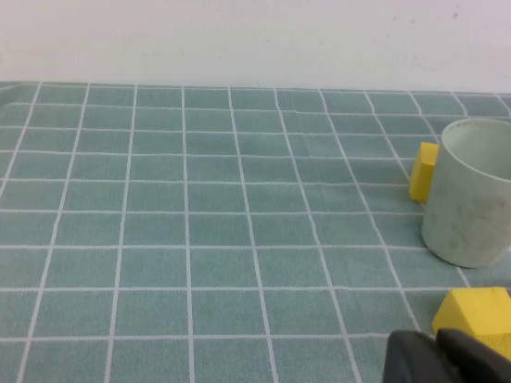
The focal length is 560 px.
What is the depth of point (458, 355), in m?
0.101
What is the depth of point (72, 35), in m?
0.579
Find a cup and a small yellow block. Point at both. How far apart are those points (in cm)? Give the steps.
Cup: pixel (466, 222), depth ≈ 38.2 cm
Small yellow block: pixel (421, 176), depth ≈ 46.1 cm
Difference across the image ≈ 3.8 cm
Depth difference = 46.1 − 38.2 = 7.9 cm
Total distance = √(difference across the image² + depth difference²) = √(3.8² + 7.9²) = 8.8 cm
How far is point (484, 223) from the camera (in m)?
0.375
